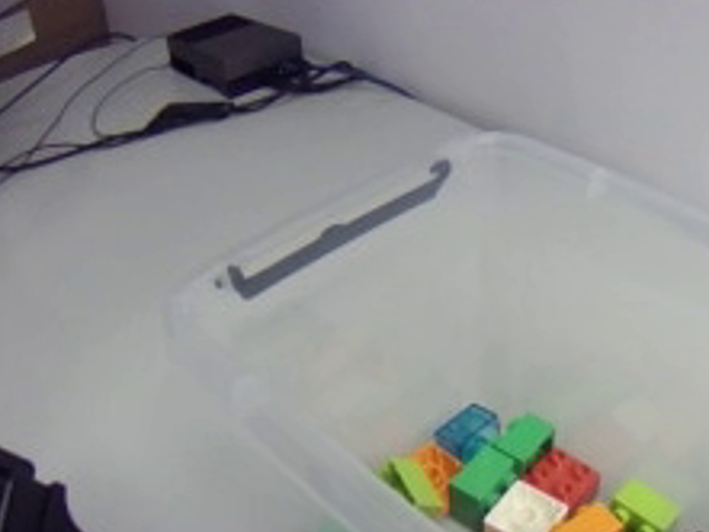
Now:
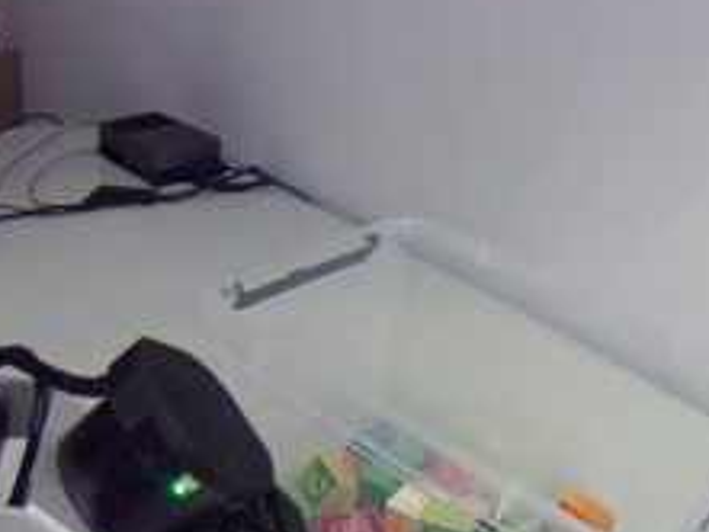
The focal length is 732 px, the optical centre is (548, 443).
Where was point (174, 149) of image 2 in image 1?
[246, 54]
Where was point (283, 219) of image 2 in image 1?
[374, 121]
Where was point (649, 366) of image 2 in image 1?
out of view
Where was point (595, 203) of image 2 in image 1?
out of view
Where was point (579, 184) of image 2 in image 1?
out of view
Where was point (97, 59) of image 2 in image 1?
out of view
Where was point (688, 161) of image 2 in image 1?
out of view
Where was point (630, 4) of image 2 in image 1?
out of view
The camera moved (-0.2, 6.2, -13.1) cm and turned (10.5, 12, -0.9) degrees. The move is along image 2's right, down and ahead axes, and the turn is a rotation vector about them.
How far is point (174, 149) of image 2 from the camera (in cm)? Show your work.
Match in image 1: (246, 54)
Lens distortion: too large to triangulate
Estimated depth ≈ 89.1 cm
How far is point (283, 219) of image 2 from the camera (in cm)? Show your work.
Match in image 1: (374, 121)
Lens distortion: too large to triangulate
Estimated depth ≈ 86.5 cm
